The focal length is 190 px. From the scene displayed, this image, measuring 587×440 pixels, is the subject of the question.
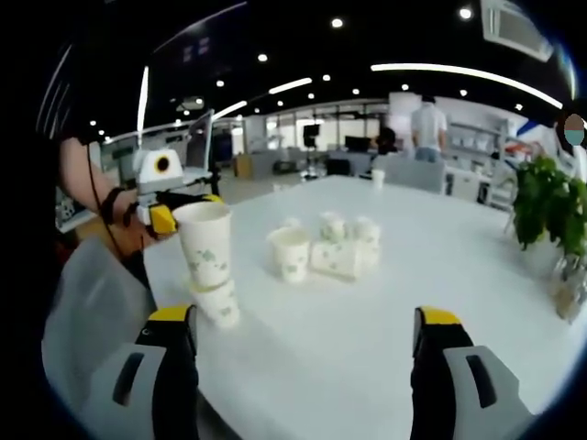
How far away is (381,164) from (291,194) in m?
0.648

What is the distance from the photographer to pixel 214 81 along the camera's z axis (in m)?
3.153

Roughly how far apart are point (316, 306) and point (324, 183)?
2.858 ft

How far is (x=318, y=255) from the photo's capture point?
34.9cm

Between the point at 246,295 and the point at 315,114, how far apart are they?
625.8 centimetres

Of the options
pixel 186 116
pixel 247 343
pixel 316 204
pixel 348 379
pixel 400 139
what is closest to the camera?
pixel 348 379

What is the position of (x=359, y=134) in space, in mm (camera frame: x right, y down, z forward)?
(1700, -2691, 5296)

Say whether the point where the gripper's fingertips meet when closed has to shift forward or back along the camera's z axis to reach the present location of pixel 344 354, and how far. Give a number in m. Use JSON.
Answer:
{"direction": "forward", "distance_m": 0.071}

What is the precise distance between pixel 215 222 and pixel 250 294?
0.183 m

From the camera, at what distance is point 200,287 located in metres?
0.202

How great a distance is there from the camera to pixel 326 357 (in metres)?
0.196

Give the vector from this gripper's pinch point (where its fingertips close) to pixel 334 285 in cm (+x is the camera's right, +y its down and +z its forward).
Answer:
(4.3, 5.3, 19.6)

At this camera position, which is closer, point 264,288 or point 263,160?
point 264,288

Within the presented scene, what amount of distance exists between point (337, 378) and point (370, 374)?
0.039m

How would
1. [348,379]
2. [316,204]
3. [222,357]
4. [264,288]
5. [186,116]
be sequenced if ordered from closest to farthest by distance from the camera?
[348,379]
[222,357]
[264,288]
[316,204]
[186,116]

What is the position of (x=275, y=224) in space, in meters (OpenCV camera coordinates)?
(-0.082, 0.003, 0.579)

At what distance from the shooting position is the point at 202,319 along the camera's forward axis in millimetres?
248

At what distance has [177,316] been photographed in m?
0.078

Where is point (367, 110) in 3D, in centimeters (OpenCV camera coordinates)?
(193.1, -337.9, 490.9)

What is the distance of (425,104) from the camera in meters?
1.698

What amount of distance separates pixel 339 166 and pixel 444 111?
314.7 cm

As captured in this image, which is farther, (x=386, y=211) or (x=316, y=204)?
(x=316, y=204)

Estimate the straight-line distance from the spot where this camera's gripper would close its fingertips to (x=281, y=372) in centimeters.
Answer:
13.6

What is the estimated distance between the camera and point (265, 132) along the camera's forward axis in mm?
5496

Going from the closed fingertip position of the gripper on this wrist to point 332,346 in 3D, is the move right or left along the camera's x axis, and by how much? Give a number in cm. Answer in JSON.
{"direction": "right", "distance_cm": 2.7}

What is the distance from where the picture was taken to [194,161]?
0.694m

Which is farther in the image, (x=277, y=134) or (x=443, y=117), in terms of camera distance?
(x=277, y=134)
